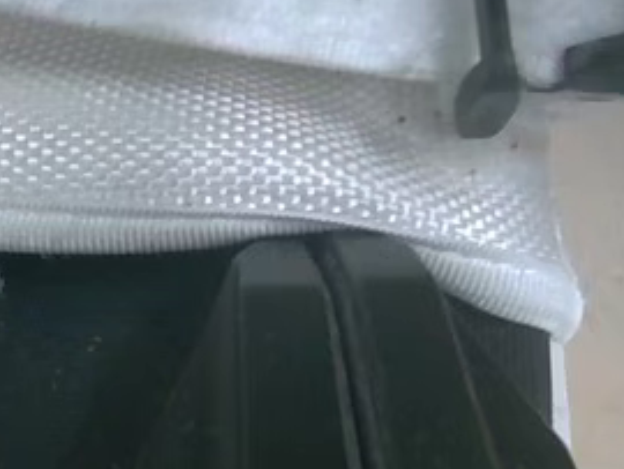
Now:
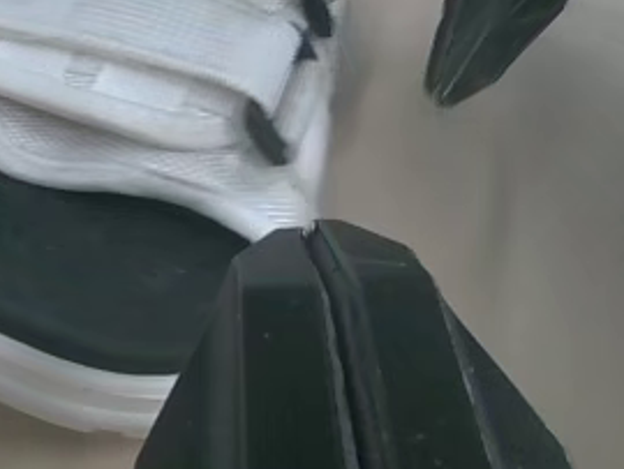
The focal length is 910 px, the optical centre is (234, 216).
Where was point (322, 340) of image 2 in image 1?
on the gripper
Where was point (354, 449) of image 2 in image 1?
on the gripper
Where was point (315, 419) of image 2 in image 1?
on the gripper
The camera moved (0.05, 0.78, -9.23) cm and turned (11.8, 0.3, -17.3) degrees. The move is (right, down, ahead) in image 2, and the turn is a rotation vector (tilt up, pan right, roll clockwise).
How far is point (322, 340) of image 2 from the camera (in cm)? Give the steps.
In image 1: it moves with the camera, so can't triangulate
Estimated depth: about 6.8 cm
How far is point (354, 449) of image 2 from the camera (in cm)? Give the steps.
In image 1: it moves with the camera, so can't triangulate
Estimated depth: about 6.1 cm
